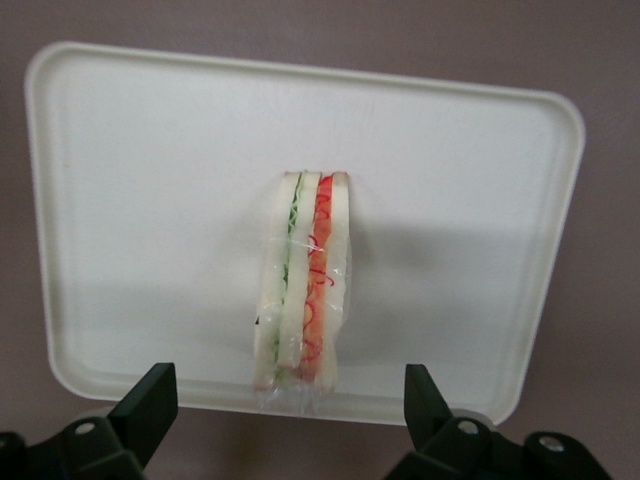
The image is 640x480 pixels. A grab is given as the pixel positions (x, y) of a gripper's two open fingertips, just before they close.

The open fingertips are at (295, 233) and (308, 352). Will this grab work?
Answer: No

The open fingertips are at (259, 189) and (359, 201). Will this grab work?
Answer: No

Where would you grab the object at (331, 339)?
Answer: [[246, 270], [360, 280]]

